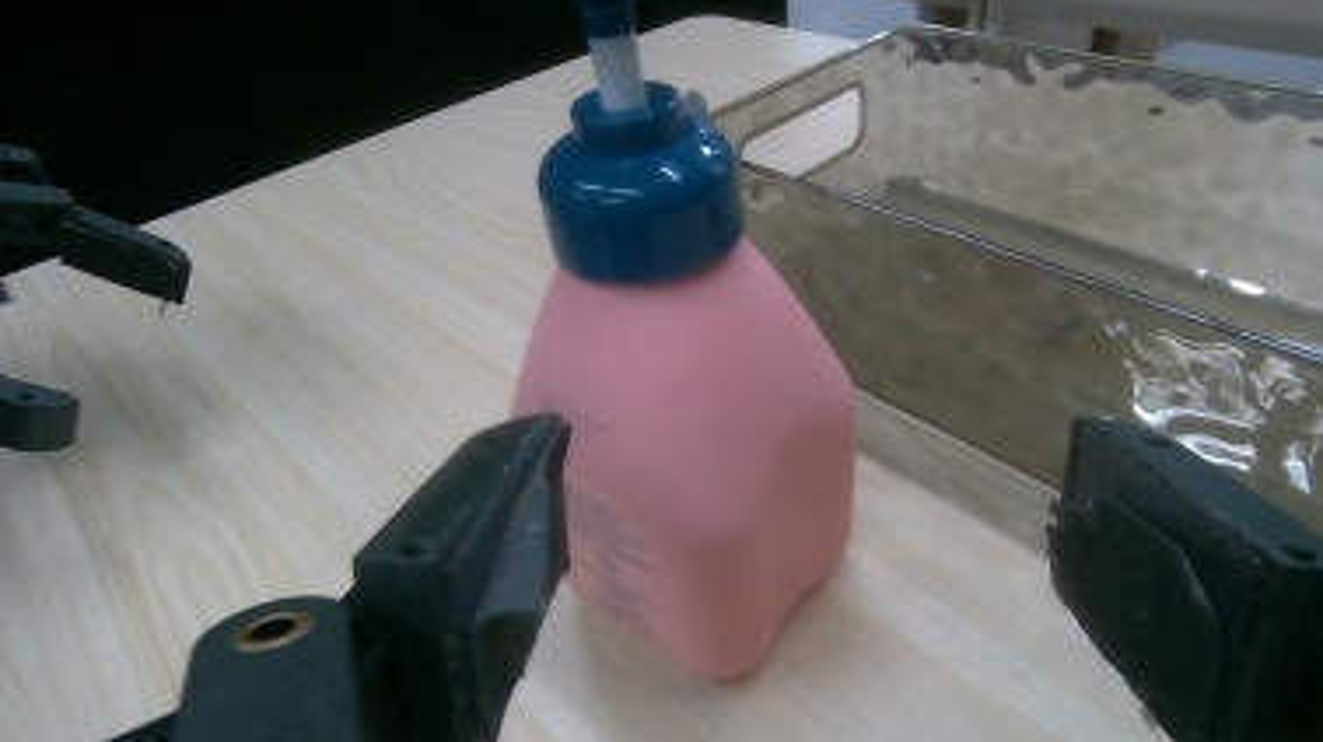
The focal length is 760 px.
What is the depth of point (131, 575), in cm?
24.8
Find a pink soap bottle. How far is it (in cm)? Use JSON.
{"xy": [687, 369], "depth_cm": 14.5}
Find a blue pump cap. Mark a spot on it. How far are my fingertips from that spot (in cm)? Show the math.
Where the fingertips would meet: at (801, 453), depth ≈ 11.2 cm
Blue pump cap: at (642, 201), depth ≈ 13.1 cm
Forward = object depth - fingertip depth = 13.1 - 11.2 = 1.9 cm
Right of the fingertips ≈ -2.6 cm
Down from the fingertips ≈ -4.2 cm
Straight-line distance = √(forward² + right² + down²) = √(1.9² + (-2.6)² + (-4.2)²) = 5.3 cm
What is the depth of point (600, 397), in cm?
14.8
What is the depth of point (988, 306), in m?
0.213
